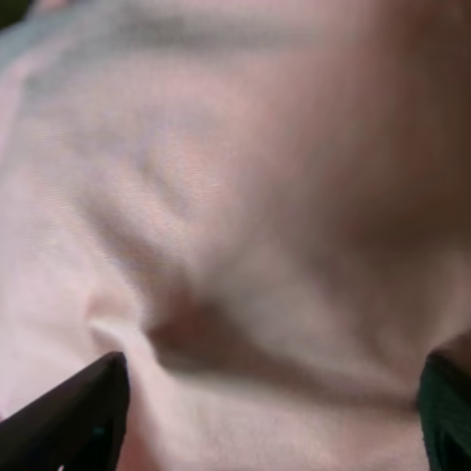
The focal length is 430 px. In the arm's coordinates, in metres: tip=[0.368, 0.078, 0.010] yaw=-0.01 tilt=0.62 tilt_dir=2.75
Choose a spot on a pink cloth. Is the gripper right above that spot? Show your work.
Pink cloth: at (189, 168)
Where the gripper would land: (288, 378)
Offset right in the image ≈ -0.031 m
Offset up in the image ≈ 0.048 m
Image right, in the arm's axes = (cos(yaw), sin(yaw)) = (cos(-0.01), sin(-0.01)) = (1.000, -0.010)
Image up, in the arm's axes = (-sin(yaw), cos(yaw)) = (0.010, 1.000)
Move = offset right · image right + offset up · image up = -0.031 · (1.000, -0.010) + 0.048 · (0.010, 1.000) = (-0.031, 0.048) m
Goal = tip + move = (0.368, 0.078) + (-0.031, 0.048) = (0.337, 0.126) m
Distance to move = √((-0.031)² + 0.048²) = 0.057 m
Lined up (within 0.02 m)? 0.057 ≥ 0.02, so no
